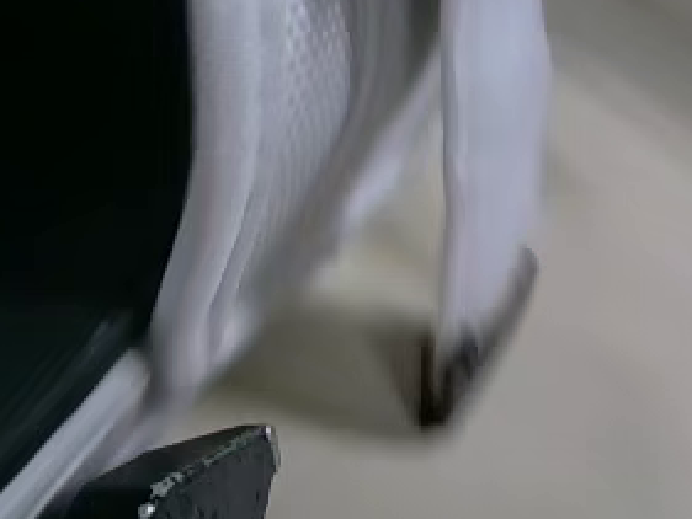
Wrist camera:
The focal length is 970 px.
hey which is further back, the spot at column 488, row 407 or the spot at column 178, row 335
the spot at column 488, row 407
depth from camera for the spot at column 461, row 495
about 10.8 centimetres
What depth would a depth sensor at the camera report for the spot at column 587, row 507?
about 11.3 centimetres
